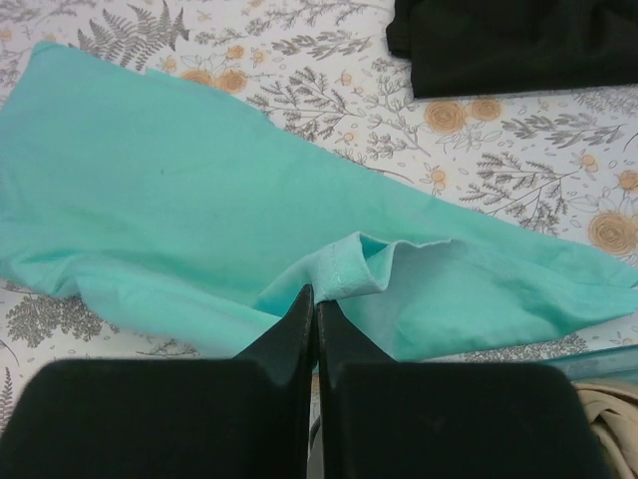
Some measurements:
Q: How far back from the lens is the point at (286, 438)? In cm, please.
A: 5.6
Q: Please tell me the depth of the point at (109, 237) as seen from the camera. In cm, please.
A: 35.4
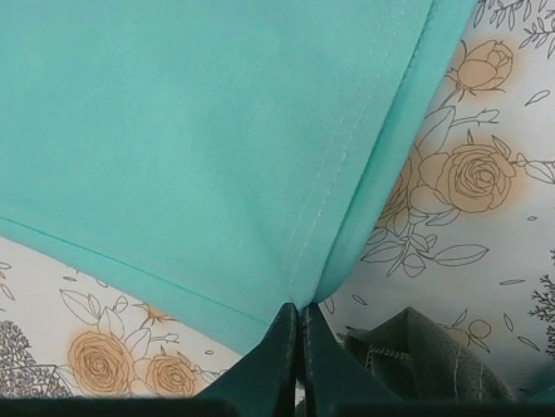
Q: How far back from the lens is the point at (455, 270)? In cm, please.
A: 19.2
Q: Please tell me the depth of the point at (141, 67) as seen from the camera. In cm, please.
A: 21.5
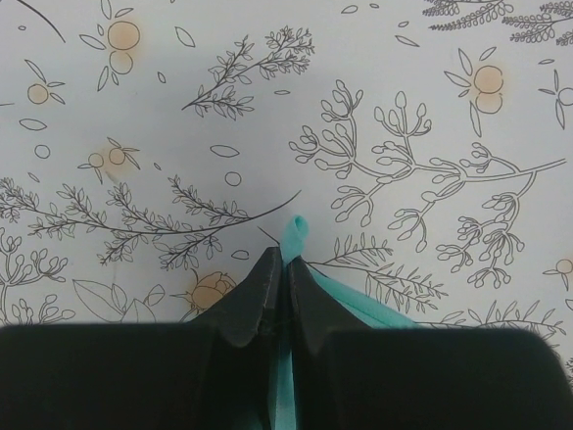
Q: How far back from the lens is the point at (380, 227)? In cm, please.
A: 14.9
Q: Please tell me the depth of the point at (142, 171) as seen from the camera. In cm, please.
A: 15.2
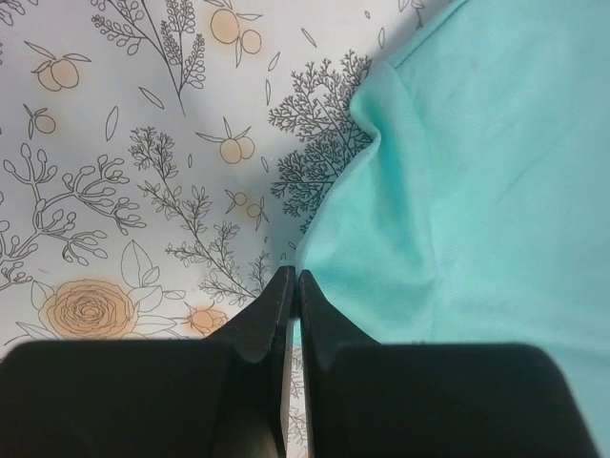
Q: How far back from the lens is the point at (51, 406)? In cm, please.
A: 3.0
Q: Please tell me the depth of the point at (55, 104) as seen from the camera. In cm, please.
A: 13.6
